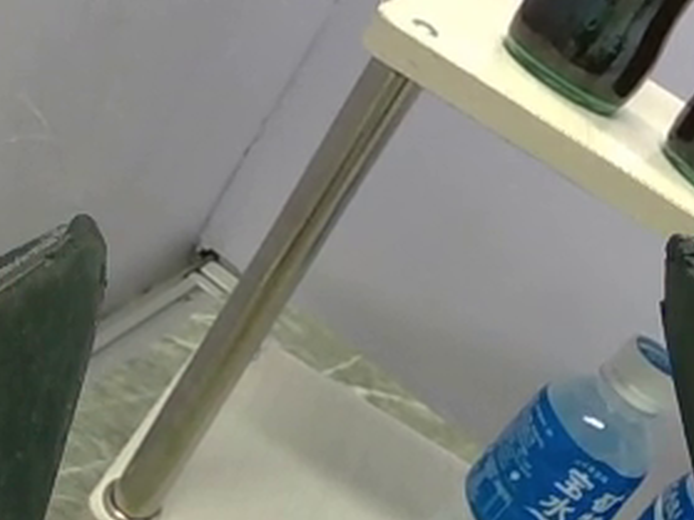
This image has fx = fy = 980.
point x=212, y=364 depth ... 45 cm
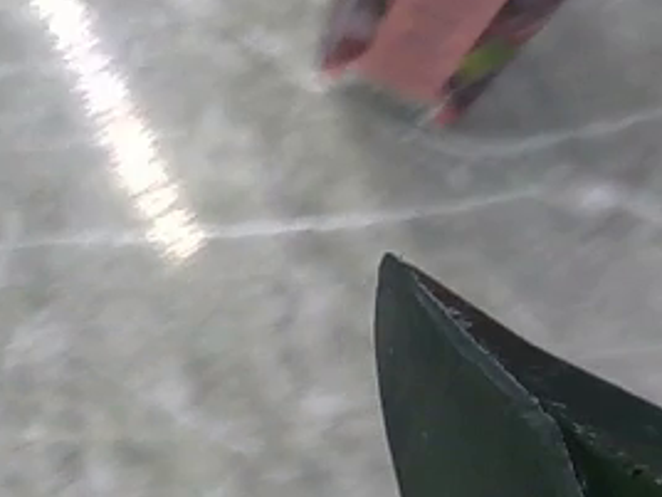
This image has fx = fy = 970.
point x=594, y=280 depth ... 40 cm
